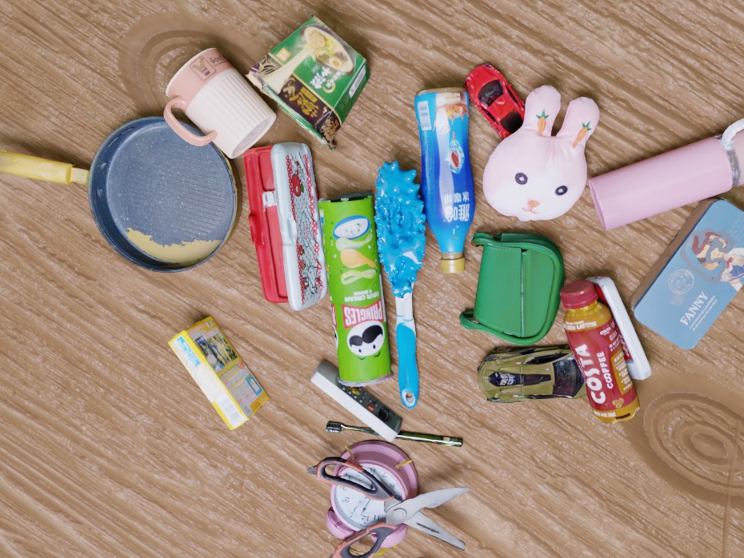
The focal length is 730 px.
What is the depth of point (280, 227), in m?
0.854
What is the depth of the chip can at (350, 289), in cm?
92.0
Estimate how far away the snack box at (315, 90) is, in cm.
86.0
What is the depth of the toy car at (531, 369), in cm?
92.7
